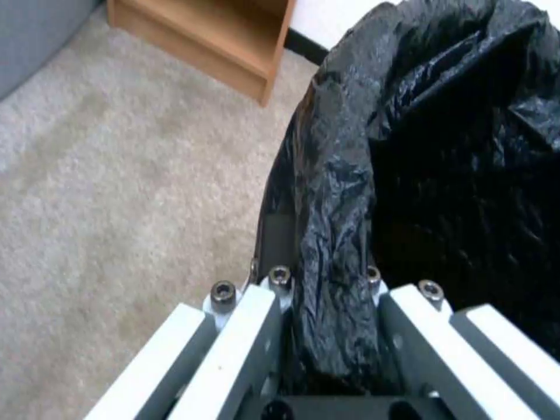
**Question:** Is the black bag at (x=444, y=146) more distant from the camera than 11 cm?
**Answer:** yes

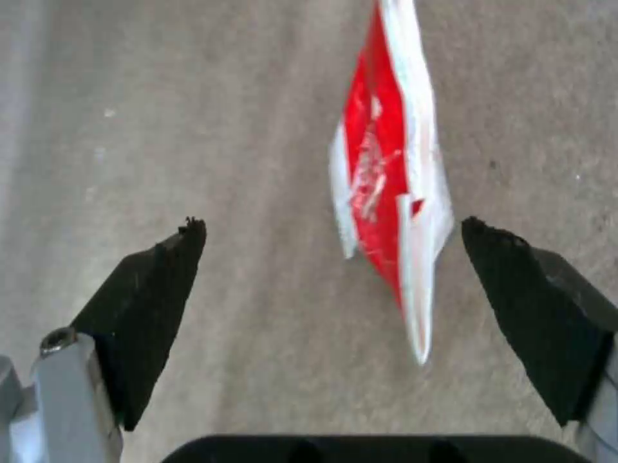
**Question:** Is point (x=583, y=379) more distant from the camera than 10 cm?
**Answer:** no

